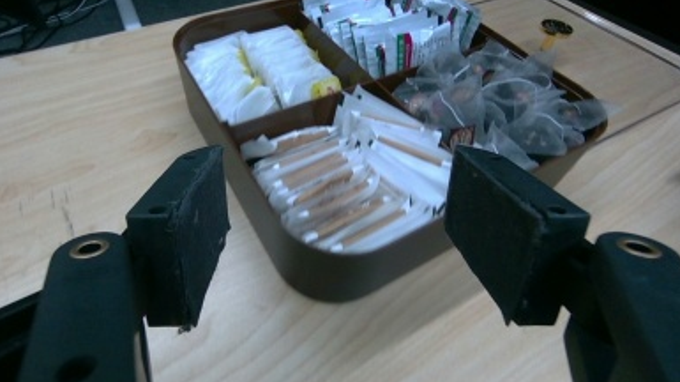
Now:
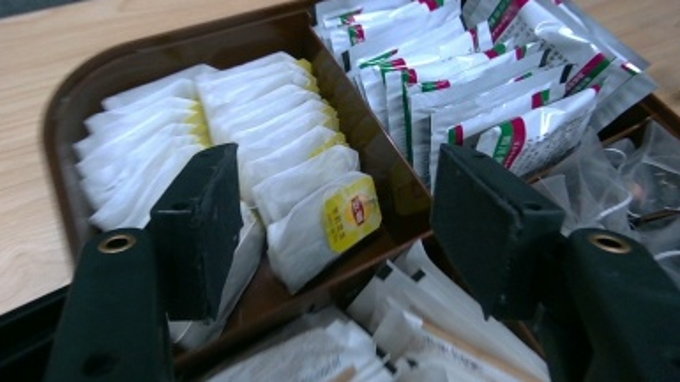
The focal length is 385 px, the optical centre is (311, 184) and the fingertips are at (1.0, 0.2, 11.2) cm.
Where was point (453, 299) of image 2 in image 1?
[375, 104]
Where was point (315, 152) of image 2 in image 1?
[306, 66]
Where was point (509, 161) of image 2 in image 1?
[408, 58]
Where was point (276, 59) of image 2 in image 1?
[282, 28]
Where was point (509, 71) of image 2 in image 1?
[407, 19]
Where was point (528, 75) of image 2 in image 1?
[418, 21]
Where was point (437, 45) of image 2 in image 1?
[370, 14]
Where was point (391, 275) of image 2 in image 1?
[344, 99]
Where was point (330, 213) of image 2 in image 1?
[315, 91]
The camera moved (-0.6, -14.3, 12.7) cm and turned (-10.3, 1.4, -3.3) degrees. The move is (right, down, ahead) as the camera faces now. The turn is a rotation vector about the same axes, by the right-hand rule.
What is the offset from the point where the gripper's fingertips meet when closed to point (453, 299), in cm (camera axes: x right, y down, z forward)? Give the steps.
Match in image 1: (375, 104)
Lens distortion: small
Without the rotation = (375, 104) rotated by (10.3, -1.4, 3.3) degrees = (375, 33)
Parallax in y = 33 − 299 = -266 px
Pixels from centre = 33 − 184 = -151 px
Depth = (focal length × move down − pixels from centre × move ahead) / parallax = (385 × (-14.3) − (-151) × 12.7) / (-266) = (-5505.5 − (-1917.7)) / (-266) = -3587.8 / (-266) = 13.5 cm
Right of the camera = (x − centre x) × depth / focal length = (453 − 311) × 13.5 / 385 = 5.0 cm
Down from the camera = (y − centre y) × depth / focal length = (299 − 184) × 13.5 / 385 = 4.0 cm
From the fingertips = (right, down, depth) − fingertips = (5.0, 4.0, 13.5) − (1.0, 0.2, 11.2) = (4.0, 3.8, 2.3) cm
Would the fingertips close on that exact spot? no
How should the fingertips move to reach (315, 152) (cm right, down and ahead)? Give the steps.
Match in image 1: (306, 66)
Lens distortion: small
Without the rotation = (306, 66) rotated by (10.3, -1.4, 3.3) degrees = (305, -15)
Parallax in y = -15 − 152 = -167 px
Pixels from centre = -15 − 184 = -199 px
Depth = (focal length × move down − pixels from centre × move ahead) / parallax = (385 × (-14.3) − (-199) × 12.7) / (-167) = (-5505.5 − (-2527.3)) / (-167) = -2978.2 / (-167) = 17.8 cm
Right of the camera = (x − centre x) × depth / focal length = (315 − 311) × 17.8 / 385 = 0.2 cm
Down from the camera = (y − centre y) × depth / focal length = (152 − 184) × 17.8 / 385 = -1.5 cm
From the fingertips = (right, down, depth) − fingertips = (0.2, -1.5, 17.8) − (1.0, 0.2, 11.2) = (-0.8, -1.7, 6.6) cm
Would the fingertips close on that exact spot? no
